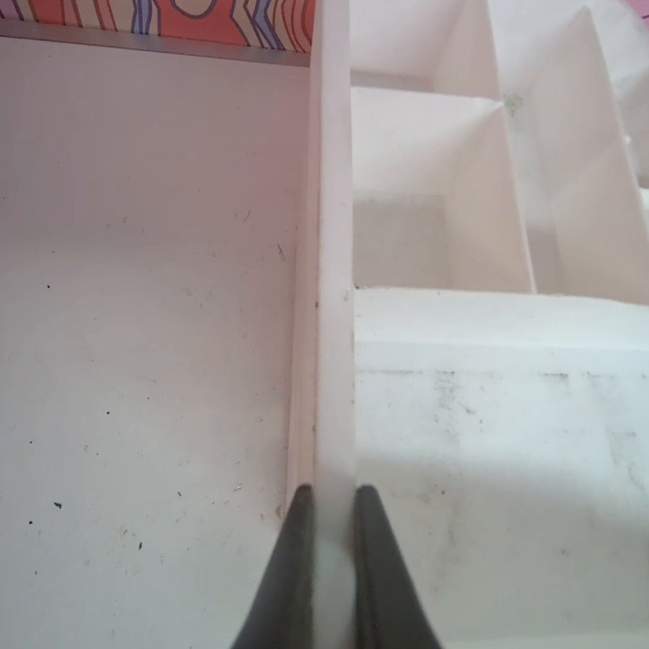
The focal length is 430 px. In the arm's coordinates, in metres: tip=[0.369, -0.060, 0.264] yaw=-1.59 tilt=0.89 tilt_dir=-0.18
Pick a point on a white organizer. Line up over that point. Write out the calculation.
White organizer: at (531, 377)
Spot straight below the gripper: (333, 512)
Error right in the image ~ 0.085 m
Error up in the image ~ 0.038 m
Image right, in the arm's axes = (cos(yaw), sin(yaw)) = (cos(-1.59), sin(-1.59)) = (-0.019, -1.000)
Image up, in the arm's axes = (-sin(yaw), cos(yaw)) = (1.000, -0.019)
Move = error right * image right + error up * image up = 0.085 * (-0.019, -1.000) + 0.038 * (1.000, -0.019) = (0.036, -0.086) m
New position = tip + move = (0.369, -0.060) + (0.036, -0.086) = (0.405, -0.146) m
Distance to move = sqrt(0.036**2 + (-0.086)**2) = 0.093 m
Lined up already (within 0.02 m)? 0.093 >= 0.02, so no
